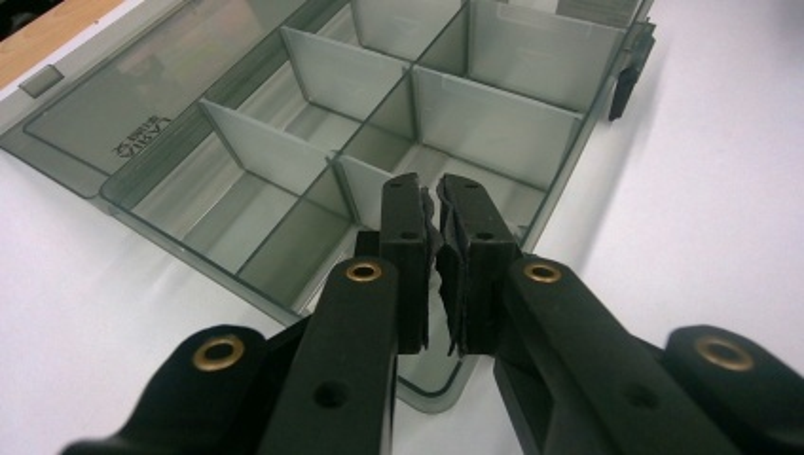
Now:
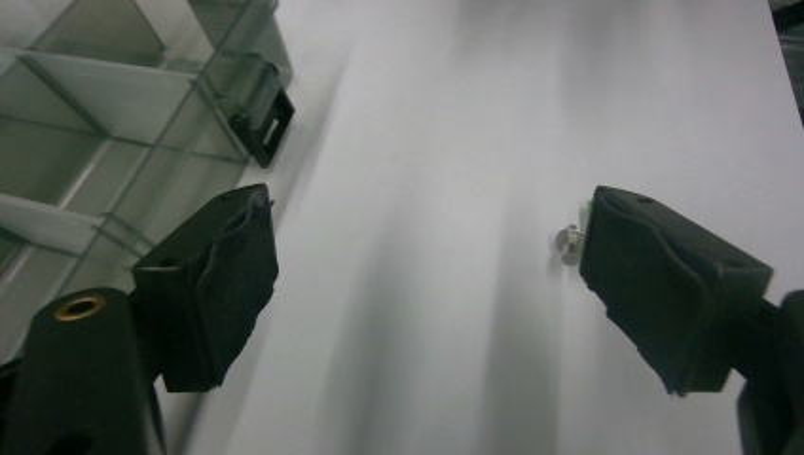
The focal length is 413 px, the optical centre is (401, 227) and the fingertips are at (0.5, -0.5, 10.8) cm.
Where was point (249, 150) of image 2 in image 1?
[614, 102]
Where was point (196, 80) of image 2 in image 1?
[626, 33]
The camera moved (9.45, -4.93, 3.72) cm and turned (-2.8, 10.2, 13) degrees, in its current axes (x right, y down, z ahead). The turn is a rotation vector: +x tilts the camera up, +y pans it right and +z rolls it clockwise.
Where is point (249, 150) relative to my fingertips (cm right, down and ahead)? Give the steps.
Same point in image 1: (614, 102)
Lens distortion: small
With the camera's turn undone = (614, 102) rotated by (2.8, -10.2, -13) degrees = (498, 54)
Disparity in x = 498 - 249 = 249 px
Pixels from centre = 498 - 401 = 97 px
Depth = (focal length * move right - pixels from centre * move ahead) / disparity = (413 * 9.45 - 97 * 3.72) / 249 = (3902.85 - 360.84) / 249 = 3542.01 / 249 = 14.2 cm
Right of the camera = (x - centre x) * depth / focal length = (249 - 401) * 14.2 / 413 = -5.2 cm
Down from the camera = (y - centre y) * depth / focal length = (150 - 227) * 14.2 / 413 = -2.6 cm
Offset = (right, down, depth) - fingertips = (-5.2, -2.6, 14.2) - (0.5, -0.5, 10.8) = (-5.7, -2.1, 3.4) cm
Between the fingers? no
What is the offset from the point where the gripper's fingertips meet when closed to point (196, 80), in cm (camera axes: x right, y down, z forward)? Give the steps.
Same point in image 1: (626, 33)
Lens distortion: small
With the camera's turn undone = (626, 33) rotated by (2.8, -10.2, -13) degrees = (495, -14)
Disparity in x = 495 - 196 = 299 px
Pixels from centre = 495 - 401 = 94 px
Depth = (focal length * move right - pixels from centre * move ahead) / disparity = (413 * 9.45 - 94 * 3.72) / 299 = (3902.85 - 349.68) / 299 = 3553.17 / 299 = 11.9 cm
Right of the camera = (x - centre x) * depth / focal length = (196 - 401) * 11.9 / 413 = -5.9 cm
Down from the camera = (y - centre y) * depth / focal length = (80 - 227) * 11.9 / 413 = -4.2 cm
Offset = (right, down, depth) - fingertips = (-5.9, -4.2, 11.9) - (0.5, -0.5, 10.8) = (-6.4, -3.7, 1.1) cm
Between the fingers? no
